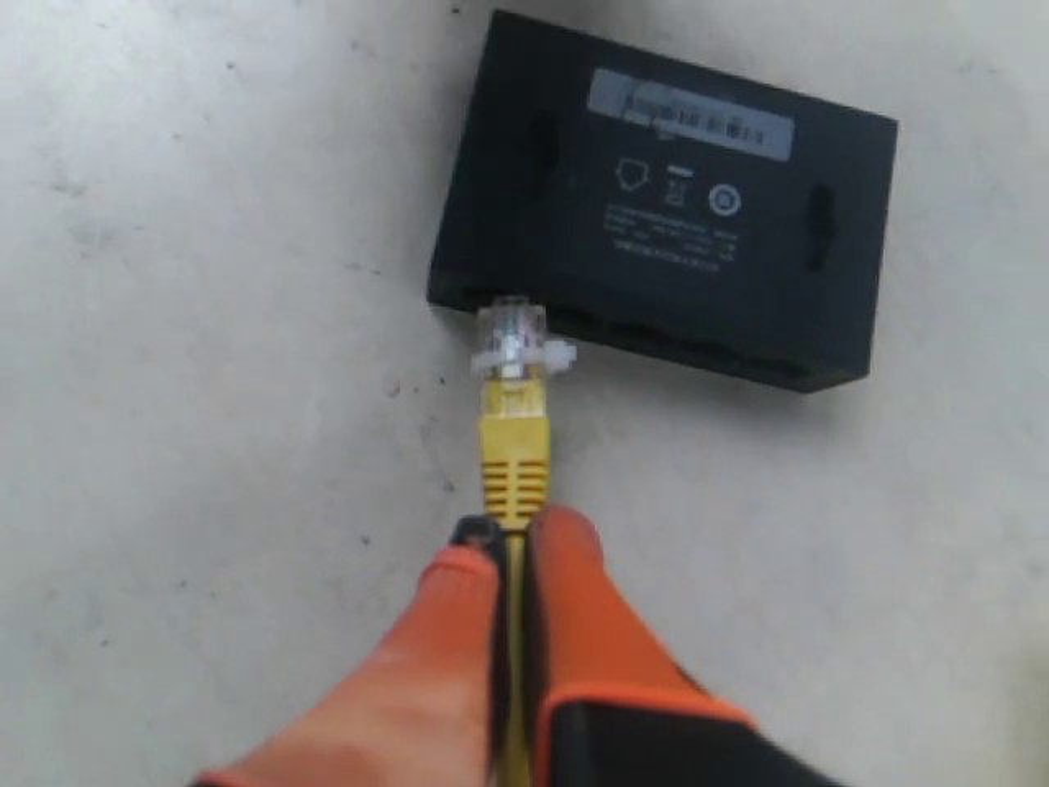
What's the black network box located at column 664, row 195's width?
Looks like 5.5 cm.
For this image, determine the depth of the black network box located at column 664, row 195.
Looks like 14.7 cm.
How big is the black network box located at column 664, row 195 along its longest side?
Probably 8.0 cm.
